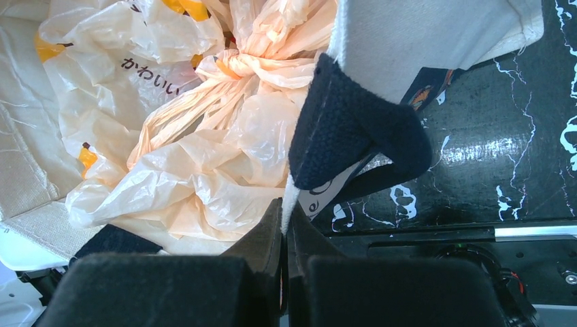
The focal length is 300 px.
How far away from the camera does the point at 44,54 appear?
0.815 ft

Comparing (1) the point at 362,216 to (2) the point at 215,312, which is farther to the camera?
(1) the point at 362,216

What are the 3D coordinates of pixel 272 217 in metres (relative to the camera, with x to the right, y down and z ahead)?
(-0.006, 0.020, 0.114)

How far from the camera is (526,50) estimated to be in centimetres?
25.6

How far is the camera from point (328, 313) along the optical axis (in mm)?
31

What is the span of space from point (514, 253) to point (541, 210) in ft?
0.161

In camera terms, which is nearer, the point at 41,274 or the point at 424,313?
the point at 424,313

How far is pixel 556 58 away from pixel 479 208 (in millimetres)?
148

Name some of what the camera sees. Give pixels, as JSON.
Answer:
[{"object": "navy handle", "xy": [354, 129]}, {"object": "twisted knot", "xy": [248, 65]}]

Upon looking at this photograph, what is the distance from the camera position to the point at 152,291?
32mm

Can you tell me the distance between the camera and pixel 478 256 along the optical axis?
0.936 ft

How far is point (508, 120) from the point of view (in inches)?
10.76

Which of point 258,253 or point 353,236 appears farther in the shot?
point 353,236

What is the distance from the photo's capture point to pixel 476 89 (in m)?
0.277

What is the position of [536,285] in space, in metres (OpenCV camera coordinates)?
(0.248, 0.119, 0.293)

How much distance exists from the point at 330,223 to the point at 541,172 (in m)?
0.218

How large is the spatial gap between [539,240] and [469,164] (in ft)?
0.320

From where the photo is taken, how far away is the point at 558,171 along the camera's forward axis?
269mm
